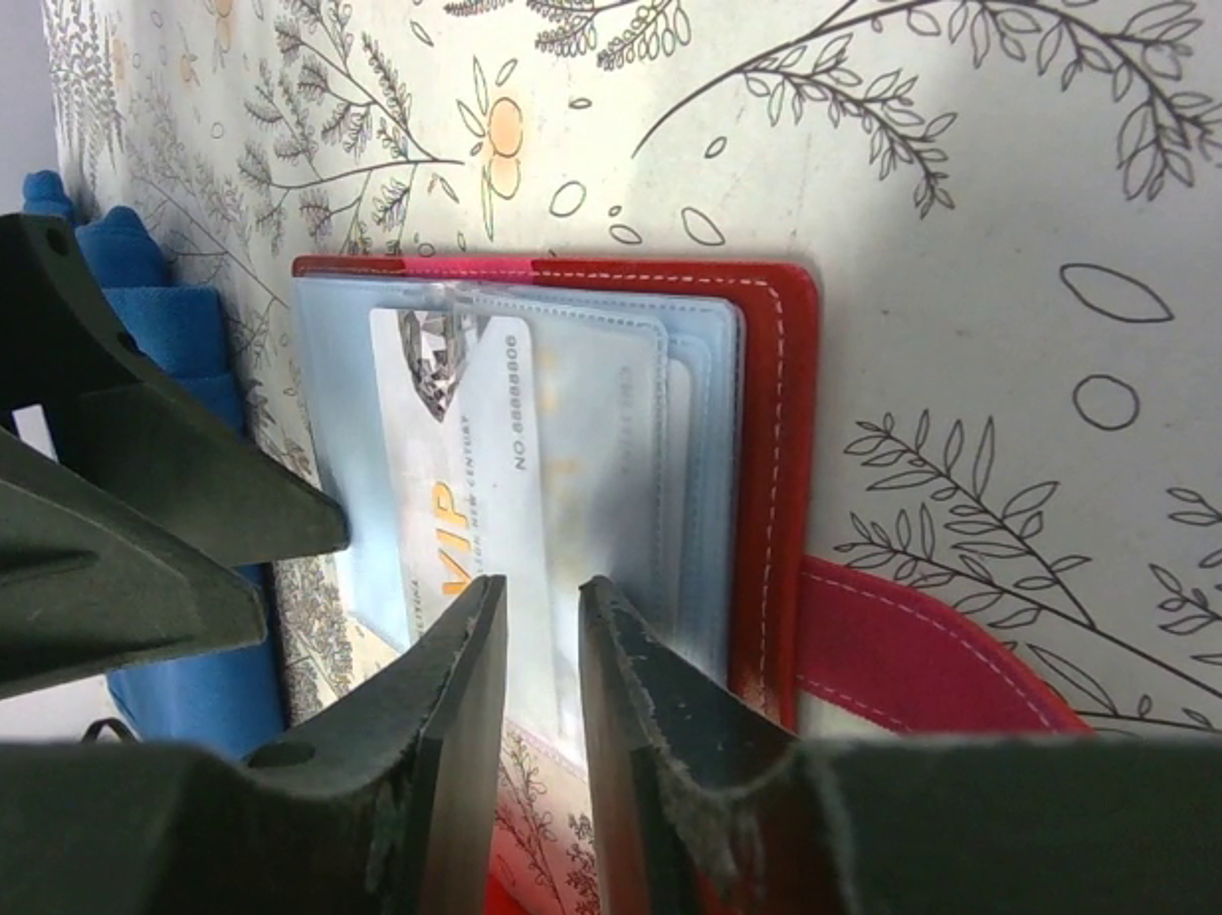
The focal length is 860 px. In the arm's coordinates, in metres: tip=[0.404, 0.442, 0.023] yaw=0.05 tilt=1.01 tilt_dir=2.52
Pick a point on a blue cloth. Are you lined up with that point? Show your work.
Blue cloth: at (203, 698)
Going straight down, the gripper lands at: (615, 564)
Offset right in the image ≈ -0.191 m
Offset up in the image ≈ -0.111 m
Image right, in the arm's axes = (cos(yaw), sin(yaw)) = (cos(0.05), sin(0.05)) = (0.999, 0.050)
Image up, in the arm's axes = (-sin(yaw), cos(yaw)) = (-0.050, 0.999)
Move = offset right · image right + offset up · image up = -0.191 · (0.999, 0.050) + (-0.111) · (-0.050, 0.999) = (-0.185, -0.120) m
New position = tip + move = (0.404, 0.442) + (-0.185, -0.120) = (0.219, 0.322) m
Length of the move = √((-0.185)² + (-0.120)²) = 0.221 m
Lined up (within 0.02 m)? 0.221 ≥ 0.02, so no
